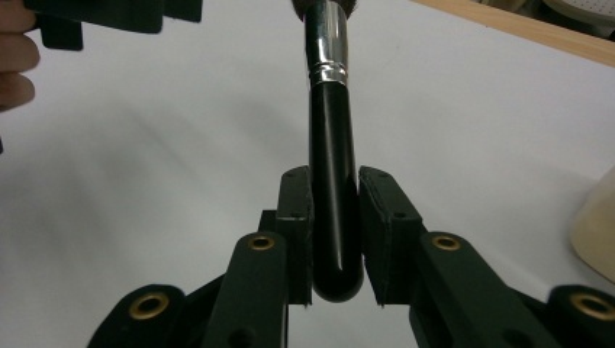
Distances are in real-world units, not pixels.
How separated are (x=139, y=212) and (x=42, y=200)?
7.6 centimetres

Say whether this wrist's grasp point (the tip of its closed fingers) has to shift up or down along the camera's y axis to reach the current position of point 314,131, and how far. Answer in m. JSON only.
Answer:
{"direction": "up", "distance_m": 0.020}

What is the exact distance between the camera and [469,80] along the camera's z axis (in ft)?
0.94

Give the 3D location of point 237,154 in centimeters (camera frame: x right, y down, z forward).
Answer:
(-5.3, -1.5, 24.2)

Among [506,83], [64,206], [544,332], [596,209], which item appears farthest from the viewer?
[506,83]

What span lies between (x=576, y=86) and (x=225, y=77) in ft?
1.04

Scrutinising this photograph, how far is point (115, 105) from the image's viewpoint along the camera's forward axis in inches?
11.34

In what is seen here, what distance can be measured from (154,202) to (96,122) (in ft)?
0.38

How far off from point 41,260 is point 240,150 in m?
0.14

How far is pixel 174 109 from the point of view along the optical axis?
0.28 metres

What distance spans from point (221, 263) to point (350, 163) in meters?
0.13

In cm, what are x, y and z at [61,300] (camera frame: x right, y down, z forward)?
(-13.8, 7.2, 17.7)

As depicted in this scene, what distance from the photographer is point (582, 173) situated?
216 millimetres

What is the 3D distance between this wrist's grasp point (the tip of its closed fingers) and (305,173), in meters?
0.02

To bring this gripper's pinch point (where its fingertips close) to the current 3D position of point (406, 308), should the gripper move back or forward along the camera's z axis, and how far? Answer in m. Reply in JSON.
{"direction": "forward", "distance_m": 0.054}

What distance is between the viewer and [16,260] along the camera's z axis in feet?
0.64

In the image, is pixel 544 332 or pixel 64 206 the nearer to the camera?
pixel 544 332

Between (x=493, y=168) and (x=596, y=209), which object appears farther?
(x=493, y=168)

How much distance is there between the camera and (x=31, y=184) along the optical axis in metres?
0.23

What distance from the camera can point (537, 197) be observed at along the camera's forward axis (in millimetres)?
205

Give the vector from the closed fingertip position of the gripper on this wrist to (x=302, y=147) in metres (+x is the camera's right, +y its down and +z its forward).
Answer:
(-0.012, -0.027, 0.131)

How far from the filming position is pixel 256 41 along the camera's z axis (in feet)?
1.14

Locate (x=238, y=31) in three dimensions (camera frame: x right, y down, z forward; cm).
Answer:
(-7.9, -16.5, 36.3)

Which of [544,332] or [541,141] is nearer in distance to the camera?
[544,332]

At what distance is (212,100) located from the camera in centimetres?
28.5

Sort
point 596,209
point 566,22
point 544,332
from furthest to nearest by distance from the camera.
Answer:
point 566,22 → point 596,209 → point 544,332

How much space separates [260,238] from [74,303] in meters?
0.17
